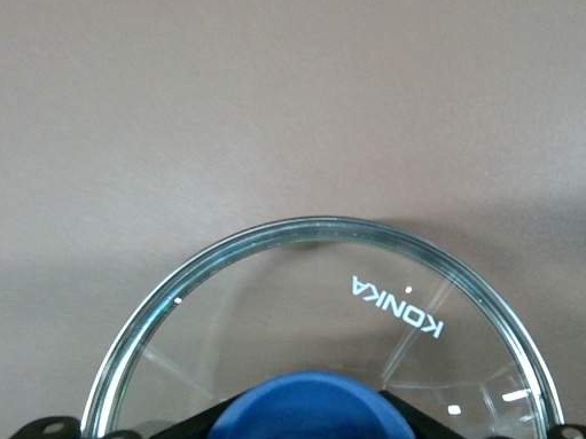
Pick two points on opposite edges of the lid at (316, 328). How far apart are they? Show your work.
True size ≈ 15.2 cm
Endpoints: (124, 325), (527, 333)
Apparent size = √((527 − 124)² + (333 − 325)²) = 403 px
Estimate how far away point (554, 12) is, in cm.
21.3
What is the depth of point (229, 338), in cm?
22.6
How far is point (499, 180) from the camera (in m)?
0.218
